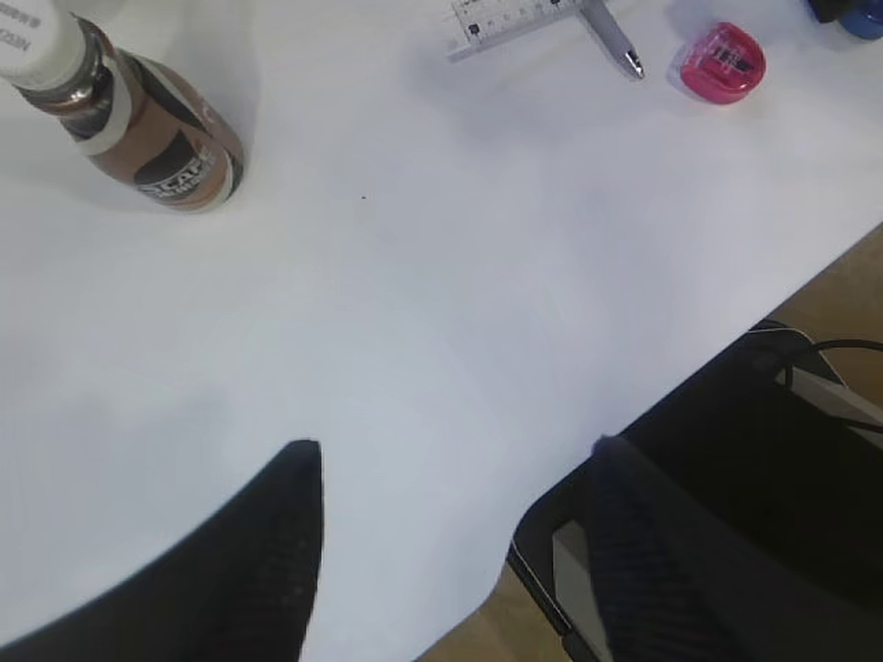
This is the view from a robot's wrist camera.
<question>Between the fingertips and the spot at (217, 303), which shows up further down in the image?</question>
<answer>The fingertips are further down in the image.</answer>
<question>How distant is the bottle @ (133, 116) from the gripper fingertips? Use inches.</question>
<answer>Around 9.1 in to the bottle @ (133, 116).</answer>
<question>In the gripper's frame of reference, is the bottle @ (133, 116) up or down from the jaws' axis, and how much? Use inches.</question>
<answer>For the arm to point straight at the bottle @ (133, 116), its up/down shift in the gripper frame is 1.8 in up.</answer>
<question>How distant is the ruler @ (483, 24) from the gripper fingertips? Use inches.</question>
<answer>Around 13.4 in to the ruler @ (483, 24).</answer>
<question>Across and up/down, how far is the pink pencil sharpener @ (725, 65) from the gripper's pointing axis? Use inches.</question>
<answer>The sideways and vertical offset from the gripper's axis to the pink pencil sharpener @ (725, 65) is 5.9 in right and 2.5 in up.</answer>
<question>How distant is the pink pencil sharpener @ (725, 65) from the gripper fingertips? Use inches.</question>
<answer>Around 13.4 in to the pink pencil sharpener @ (725, 65).</answer>
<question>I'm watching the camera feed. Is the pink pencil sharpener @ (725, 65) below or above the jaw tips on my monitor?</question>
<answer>In the photo, the pink pencil sharpener @ (725, 65) is above the jaw tips.</answer>
